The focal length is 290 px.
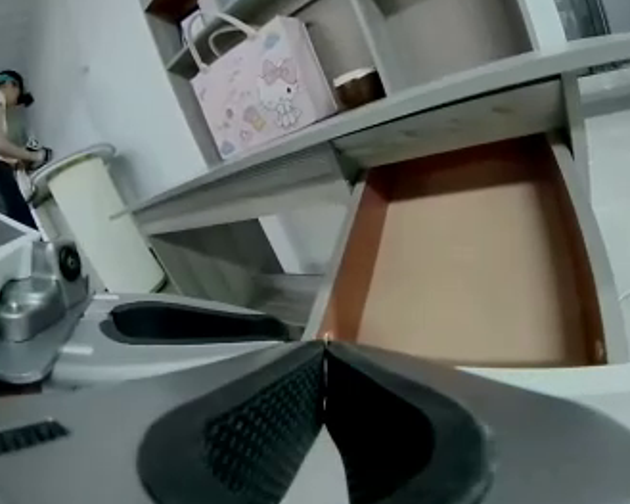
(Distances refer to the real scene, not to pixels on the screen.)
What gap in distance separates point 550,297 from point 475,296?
55 mm

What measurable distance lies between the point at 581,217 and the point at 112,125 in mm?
1862

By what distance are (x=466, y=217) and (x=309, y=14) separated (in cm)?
60.7

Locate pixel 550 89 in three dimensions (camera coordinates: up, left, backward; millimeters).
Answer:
(108, -165, -145)

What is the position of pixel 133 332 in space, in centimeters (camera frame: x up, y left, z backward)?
(-4.4, 9.4, -13.9)

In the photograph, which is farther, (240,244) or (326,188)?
(240,244)

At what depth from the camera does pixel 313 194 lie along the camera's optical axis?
0.310 m

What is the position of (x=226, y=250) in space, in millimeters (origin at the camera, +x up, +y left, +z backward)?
(2, 271, -880)

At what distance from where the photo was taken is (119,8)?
0.830 meters

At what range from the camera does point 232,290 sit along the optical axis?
90.3cm

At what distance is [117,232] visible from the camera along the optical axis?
47.65 inches

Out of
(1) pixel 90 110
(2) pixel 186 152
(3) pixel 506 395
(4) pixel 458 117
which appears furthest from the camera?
(1) pixel 90 110

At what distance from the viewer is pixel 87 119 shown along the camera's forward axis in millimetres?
1474

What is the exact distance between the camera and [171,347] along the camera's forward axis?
0.369 ft

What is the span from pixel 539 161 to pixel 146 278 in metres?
1.514

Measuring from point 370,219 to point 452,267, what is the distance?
9.0 cm

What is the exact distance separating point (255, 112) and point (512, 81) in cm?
61.7

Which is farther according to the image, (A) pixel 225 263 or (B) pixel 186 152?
(B) pixel 186 152

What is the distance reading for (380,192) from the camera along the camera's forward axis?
295 millimetres

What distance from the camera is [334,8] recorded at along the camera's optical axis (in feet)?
1.631

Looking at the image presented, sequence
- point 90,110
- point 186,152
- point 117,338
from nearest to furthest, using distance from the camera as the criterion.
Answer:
point 117,338 < point 186,152 < point 90,110

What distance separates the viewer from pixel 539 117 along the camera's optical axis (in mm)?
166

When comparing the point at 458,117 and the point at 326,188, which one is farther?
the point at 326,188
